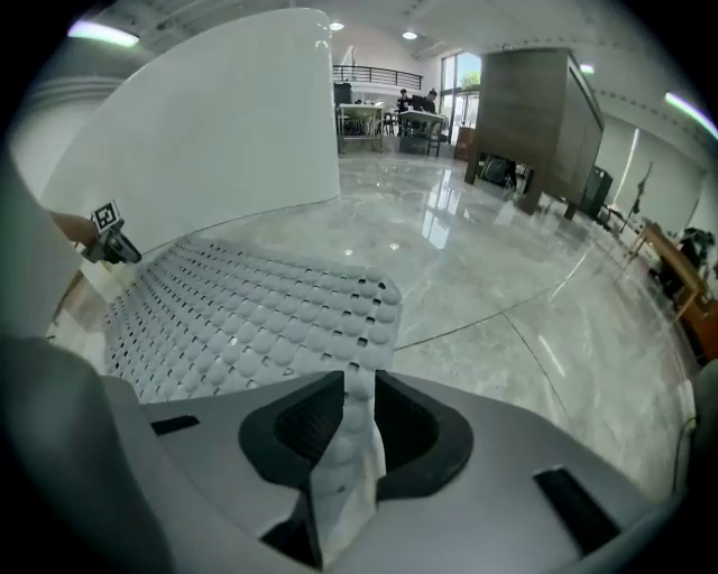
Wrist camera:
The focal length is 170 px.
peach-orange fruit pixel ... not in this picture
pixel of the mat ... 248,314
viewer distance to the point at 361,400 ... 13.2 centimetres
